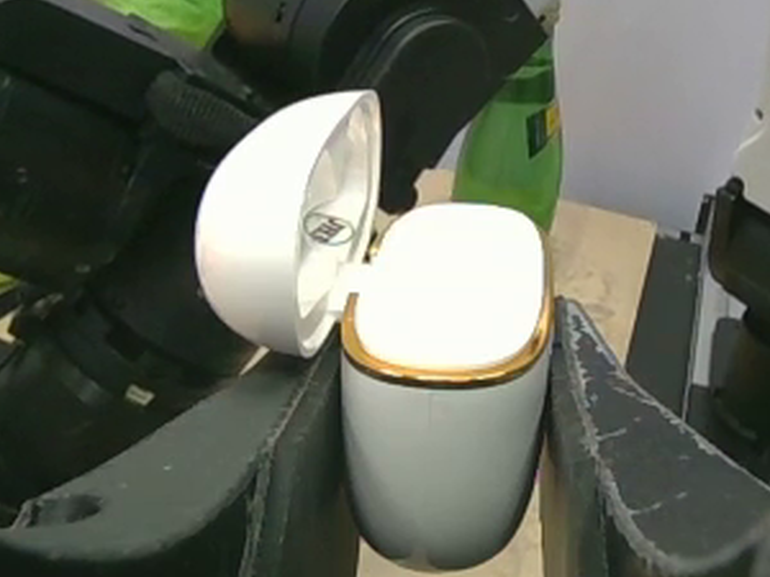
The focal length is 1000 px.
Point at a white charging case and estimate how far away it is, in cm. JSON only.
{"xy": [445, 314], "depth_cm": 10.8}
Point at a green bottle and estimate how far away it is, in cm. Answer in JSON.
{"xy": [512, 142], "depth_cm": 61.5}
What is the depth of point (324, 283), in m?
0.114
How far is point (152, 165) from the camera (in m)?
0.242
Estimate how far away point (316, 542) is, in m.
0.095
